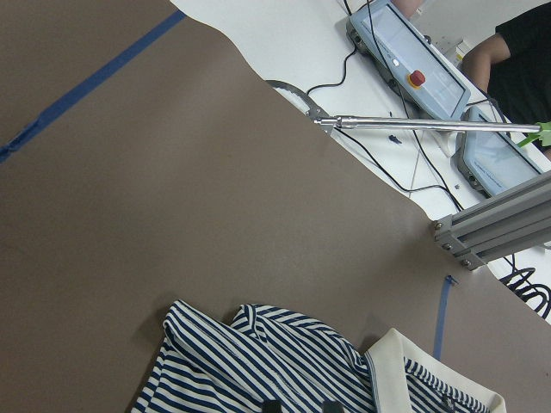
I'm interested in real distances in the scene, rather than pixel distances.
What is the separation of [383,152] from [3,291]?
58.8 cm

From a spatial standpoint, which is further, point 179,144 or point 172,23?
point 172,23

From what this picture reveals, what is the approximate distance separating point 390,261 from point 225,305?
0.644ft

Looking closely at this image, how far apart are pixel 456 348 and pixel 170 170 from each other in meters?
0.340

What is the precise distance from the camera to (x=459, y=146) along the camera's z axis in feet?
2.724

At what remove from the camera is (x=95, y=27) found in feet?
1.118

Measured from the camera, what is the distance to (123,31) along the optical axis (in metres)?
0.355

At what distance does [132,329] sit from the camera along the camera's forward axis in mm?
258

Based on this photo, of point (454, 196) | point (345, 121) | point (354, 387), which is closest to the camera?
point (354, 387)

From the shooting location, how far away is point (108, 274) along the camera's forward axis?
0.263 metres

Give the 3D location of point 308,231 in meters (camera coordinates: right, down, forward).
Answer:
(0.031, 0.022, 0.374)

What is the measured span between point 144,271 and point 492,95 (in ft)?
4.762

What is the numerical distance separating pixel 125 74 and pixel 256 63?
312mm

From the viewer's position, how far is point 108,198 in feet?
0.933

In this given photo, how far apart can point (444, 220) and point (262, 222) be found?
24.1 centimetres

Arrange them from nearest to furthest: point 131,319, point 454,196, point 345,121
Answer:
point 131,319
point 345,121
point 454,196

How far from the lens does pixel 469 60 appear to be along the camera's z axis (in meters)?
1.339

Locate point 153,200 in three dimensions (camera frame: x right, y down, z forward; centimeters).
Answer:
(-9.2, -0.6, 30.3)

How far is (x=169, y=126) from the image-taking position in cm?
33.8

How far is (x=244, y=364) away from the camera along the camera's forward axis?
278mm

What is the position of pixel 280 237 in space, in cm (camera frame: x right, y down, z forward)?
(0.4, 2.5, 35.3)

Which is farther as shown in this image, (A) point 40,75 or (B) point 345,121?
(B) point 345,121
